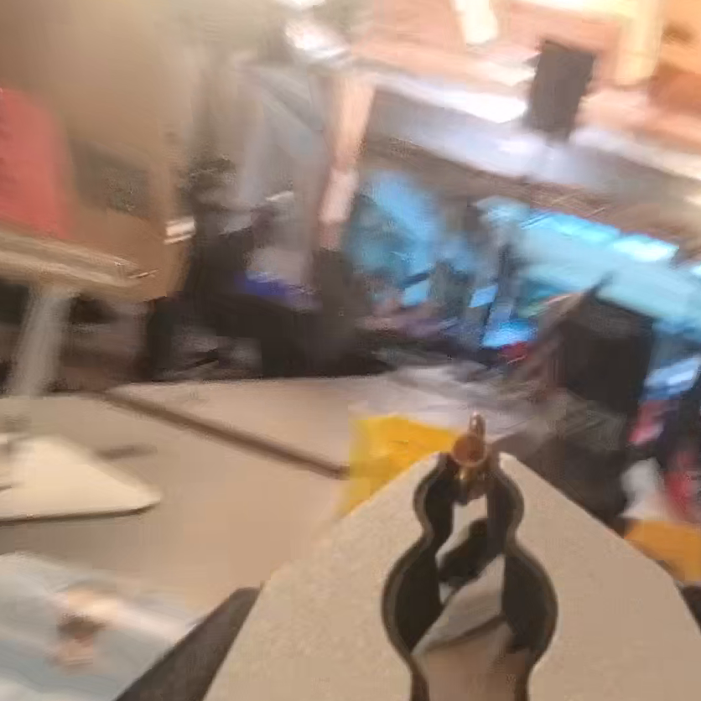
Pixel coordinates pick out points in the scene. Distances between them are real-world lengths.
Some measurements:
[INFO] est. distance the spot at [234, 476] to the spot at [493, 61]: 534 centimeters
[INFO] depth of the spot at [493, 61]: 546 centimeters
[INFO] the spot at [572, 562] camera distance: 9 centimeters
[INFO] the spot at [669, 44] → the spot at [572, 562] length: 570 centimeters
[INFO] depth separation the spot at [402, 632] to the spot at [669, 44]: 488 centimeters
